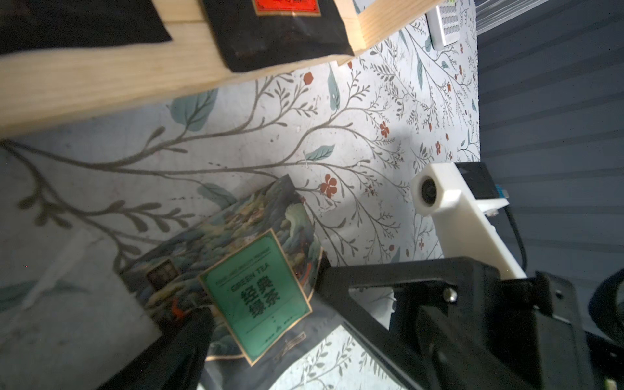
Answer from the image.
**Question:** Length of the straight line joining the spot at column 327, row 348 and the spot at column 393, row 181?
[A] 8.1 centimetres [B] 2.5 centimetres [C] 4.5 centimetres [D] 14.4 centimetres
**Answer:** [D]

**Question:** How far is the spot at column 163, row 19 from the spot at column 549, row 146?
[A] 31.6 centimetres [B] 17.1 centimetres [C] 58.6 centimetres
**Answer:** [C]

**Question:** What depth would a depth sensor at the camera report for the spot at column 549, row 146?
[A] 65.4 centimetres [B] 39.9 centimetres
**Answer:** [B]

